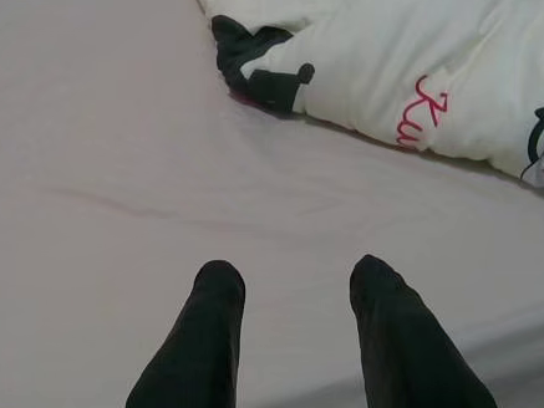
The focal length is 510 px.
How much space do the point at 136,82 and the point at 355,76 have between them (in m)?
0.257

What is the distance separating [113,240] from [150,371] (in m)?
0.384

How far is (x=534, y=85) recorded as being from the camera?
0.398 meters

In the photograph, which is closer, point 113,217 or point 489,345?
point 489,345

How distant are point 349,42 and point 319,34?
0.098 ft

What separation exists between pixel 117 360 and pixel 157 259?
0.087m

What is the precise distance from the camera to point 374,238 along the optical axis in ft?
1.376

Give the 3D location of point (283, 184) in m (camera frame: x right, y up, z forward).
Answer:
(0.011, 0.017, 0.459)

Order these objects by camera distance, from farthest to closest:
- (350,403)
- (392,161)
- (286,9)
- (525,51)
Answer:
1. (286,9)
2. (392,161)
3. (525,51)
4. (350,403)

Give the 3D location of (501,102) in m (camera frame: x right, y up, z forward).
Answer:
(0.182, 0.081, 0.407)

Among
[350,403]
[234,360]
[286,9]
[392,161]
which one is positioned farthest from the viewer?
[286,9]

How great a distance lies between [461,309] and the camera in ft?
1.250

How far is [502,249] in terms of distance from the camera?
40.5cm

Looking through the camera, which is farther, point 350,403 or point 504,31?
point 504,31

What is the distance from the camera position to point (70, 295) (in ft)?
1.333

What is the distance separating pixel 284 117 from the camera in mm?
508

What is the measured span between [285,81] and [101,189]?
0.200 metres

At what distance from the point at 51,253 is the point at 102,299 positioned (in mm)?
71

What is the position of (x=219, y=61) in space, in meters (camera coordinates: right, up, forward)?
(-0.054, 0.150, 0.534)

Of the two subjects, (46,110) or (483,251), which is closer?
(483,251)

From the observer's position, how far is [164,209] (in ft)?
1.487

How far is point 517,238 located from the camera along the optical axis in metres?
0.409

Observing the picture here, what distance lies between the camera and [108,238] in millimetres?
439
